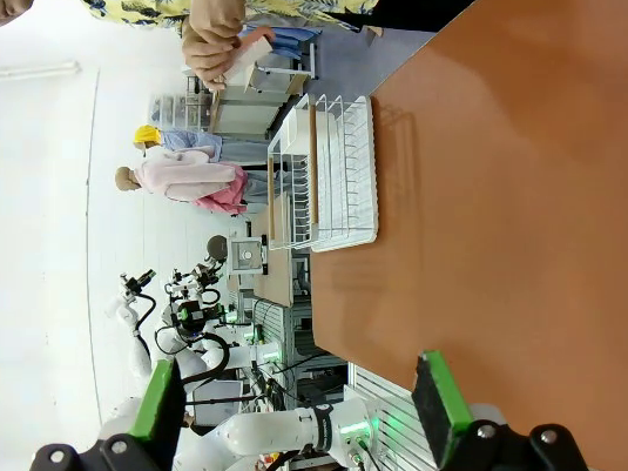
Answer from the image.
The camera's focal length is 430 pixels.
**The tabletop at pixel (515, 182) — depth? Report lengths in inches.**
19.0

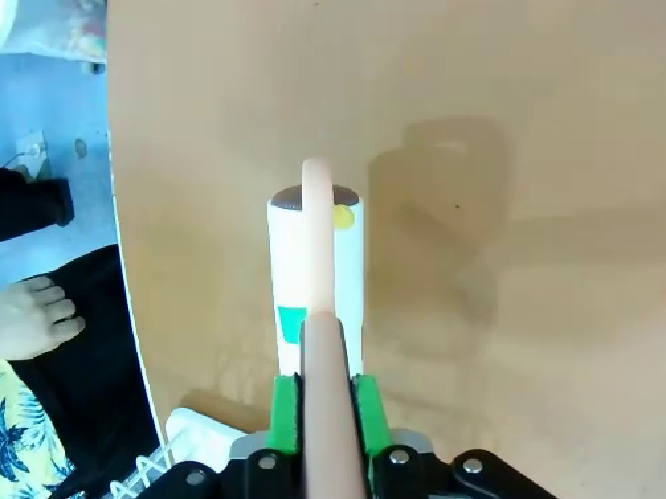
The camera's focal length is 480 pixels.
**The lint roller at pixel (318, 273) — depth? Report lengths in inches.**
7.0

